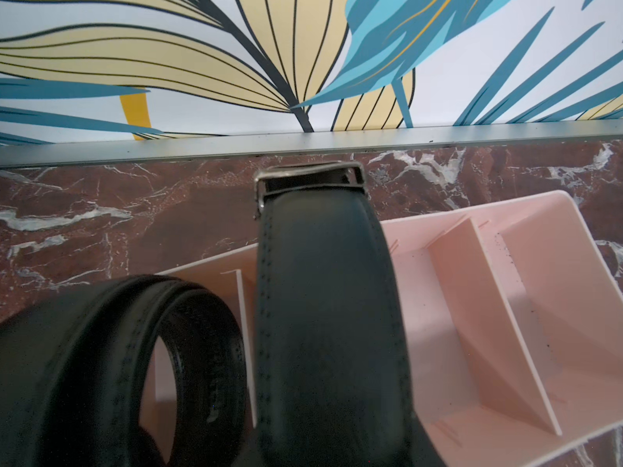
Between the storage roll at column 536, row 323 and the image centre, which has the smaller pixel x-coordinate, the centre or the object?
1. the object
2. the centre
2
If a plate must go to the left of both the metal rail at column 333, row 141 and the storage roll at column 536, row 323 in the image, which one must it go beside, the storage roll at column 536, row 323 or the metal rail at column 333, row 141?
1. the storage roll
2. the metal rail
2
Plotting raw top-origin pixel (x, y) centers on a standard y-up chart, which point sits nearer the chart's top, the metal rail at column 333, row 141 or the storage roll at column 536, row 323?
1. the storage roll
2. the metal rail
1
